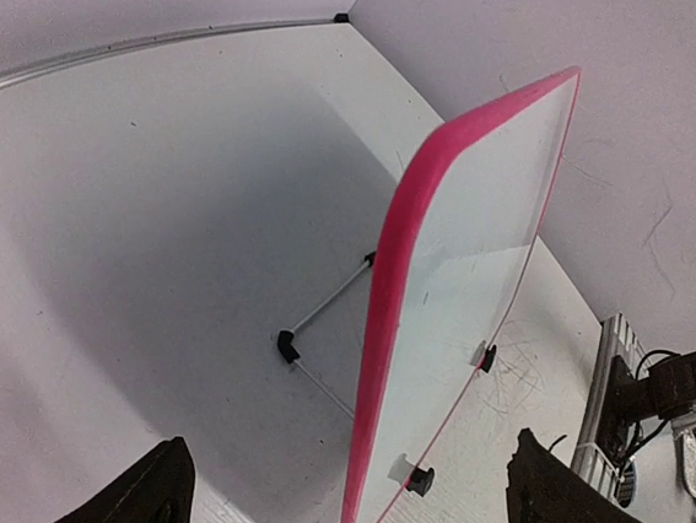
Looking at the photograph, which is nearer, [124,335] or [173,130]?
[124,335]

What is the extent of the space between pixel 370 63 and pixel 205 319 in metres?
0.50

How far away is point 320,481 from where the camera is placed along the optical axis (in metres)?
0.28

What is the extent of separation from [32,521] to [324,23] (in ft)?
2.51

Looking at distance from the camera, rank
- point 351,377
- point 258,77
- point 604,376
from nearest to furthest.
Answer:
point 351,377 < point 258,77 < point 604,376

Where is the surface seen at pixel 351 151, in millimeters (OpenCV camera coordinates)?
(4, -129, 481)

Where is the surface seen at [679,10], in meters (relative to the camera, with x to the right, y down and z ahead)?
(0.464, -0.349, 0.381)

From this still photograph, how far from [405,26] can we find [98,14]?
19.60 inches

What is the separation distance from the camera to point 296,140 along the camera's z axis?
17.30 inches

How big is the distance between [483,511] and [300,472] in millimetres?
196

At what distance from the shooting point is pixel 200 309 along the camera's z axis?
0.973 feet

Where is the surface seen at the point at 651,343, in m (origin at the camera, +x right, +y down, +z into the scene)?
(0.570, 0.157, 0.635)

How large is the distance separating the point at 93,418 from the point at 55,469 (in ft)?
0.14

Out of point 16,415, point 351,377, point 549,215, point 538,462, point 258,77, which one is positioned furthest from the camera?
point 549,215

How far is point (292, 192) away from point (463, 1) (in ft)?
1.49

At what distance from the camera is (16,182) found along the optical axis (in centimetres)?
25.0

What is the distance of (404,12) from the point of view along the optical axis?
2.064 feet

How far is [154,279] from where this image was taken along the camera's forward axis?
0.940 ft

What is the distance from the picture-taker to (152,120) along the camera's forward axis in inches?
13.68

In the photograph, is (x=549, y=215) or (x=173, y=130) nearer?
(x=173, y=130)

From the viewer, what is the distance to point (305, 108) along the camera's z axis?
0.47 meters

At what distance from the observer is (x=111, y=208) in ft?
0.95

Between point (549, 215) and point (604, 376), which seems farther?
point (549, 215)
